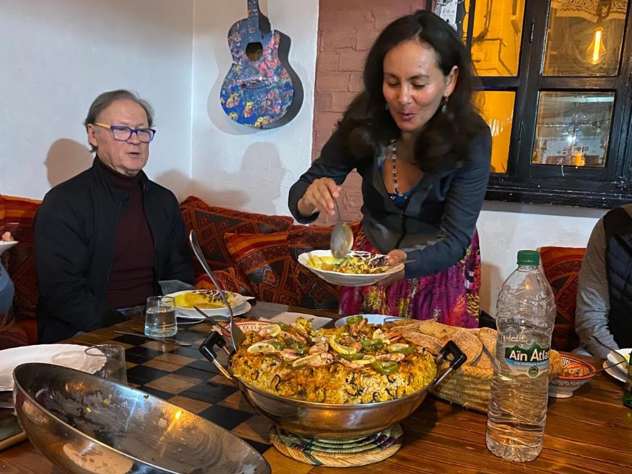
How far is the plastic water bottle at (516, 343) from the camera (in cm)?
92.1
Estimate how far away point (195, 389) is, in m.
1.14
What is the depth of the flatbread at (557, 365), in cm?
111.0
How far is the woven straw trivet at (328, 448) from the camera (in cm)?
87.8
